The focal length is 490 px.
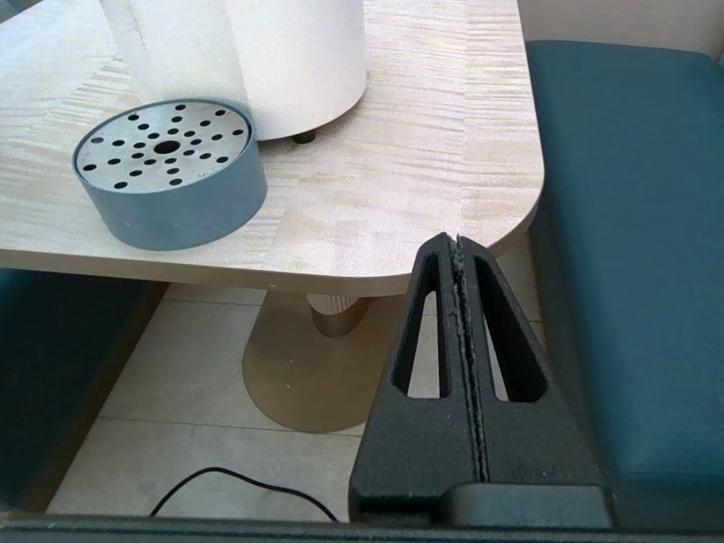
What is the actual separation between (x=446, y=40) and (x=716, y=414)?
557mm

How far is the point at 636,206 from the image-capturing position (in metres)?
0.803

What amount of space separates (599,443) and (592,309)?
7.56 inches

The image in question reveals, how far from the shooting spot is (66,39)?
620 millimetres

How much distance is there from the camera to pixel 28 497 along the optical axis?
0.897 m

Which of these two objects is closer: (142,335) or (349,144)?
(349,144)

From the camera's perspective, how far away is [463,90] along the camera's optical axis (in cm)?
49.0

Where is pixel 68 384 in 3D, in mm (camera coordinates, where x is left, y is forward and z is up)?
(549, 957, -212)

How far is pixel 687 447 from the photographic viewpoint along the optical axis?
515 millimetres

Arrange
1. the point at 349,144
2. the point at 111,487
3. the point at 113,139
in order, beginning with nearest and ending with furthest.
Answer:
the point at 113,139 < the point at 349,144 < the point at 111,487

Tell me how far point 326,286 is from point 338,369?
80.1 centimetres

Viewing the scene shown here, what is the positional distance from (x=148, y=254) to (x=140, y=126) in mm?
102

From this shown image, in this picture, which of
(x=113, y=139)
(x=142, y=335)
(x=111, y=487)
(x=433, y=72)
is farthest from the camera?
(x=142, y=335)

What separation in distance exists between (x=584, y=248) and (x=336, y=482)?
0.629 metres

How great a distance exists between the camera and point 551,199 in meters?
0.880

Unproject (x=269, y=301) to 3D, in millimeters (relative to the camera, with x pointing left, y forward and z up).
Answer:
(232, 1256, -74)

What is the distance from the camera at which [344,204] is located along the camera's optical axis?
0.373m

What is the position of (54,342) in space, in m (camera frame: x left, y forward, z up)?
(0.544, 0.909, -0.125)

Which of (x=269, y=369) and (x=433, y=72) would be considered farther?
(x=269, y=369)

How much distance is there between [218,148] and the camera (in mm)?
349

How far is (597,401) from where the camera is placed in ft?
1.977

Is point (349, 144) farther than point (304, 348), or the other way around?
point (304, 348)

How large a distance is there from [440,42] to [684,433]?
0.543m
